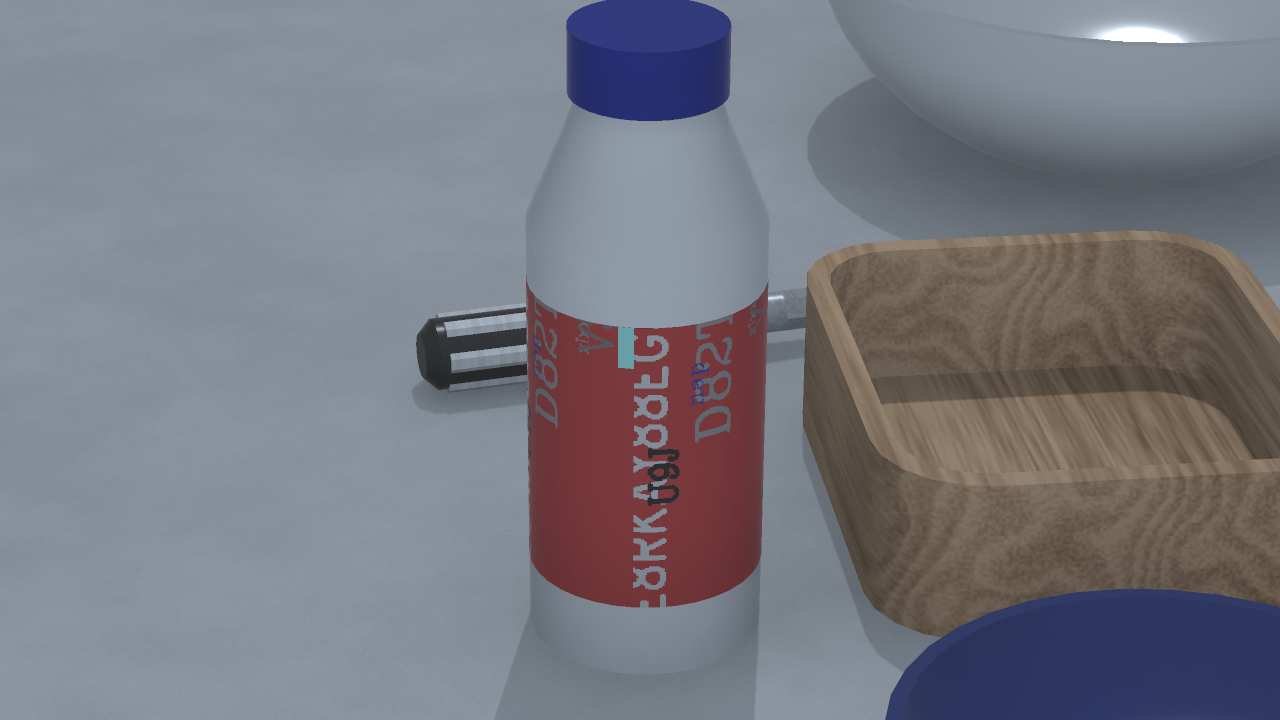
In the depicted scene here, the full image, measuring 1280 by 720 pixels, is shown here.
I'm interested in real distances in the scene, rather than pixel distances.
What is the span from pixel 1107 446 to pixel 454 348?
14.7cm

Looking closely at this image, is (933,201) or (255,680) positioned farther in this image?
(933,201)

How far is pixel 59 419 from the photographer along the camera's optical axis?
0.676 m

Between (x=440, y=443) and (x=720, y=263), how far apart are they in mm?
138

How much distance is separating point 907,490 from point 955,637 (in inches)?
1.62

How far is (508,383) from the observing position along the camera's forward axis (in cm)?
68.8

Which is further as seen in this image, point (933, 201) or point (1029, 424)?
point (933, 201)

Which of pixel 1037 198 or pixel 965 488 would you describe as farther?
pixel 1037 198

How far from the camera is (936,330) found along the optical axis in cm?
68.6

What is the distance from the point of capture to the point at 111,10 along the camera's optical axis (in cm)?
91.9

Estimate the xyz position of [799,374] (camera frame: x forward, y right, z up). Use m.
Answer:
(0.698, 0.037, -0.003)

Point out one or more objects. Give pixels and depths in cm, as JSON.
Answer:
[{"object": "tray", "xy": [1045, 399], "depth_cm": 68.0}]

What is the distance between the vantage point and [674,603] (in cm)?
57.4

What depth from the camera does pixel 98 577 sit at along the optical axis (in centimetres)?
61.3

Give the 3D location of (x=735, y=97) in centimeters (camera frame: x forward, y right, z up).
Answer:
(85.6, 2.7, 7.5)

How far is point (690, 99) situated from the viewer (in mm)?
539

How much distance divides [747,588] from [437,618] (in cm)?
6.3

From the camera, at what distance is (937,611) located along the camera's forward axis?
0.591 metres
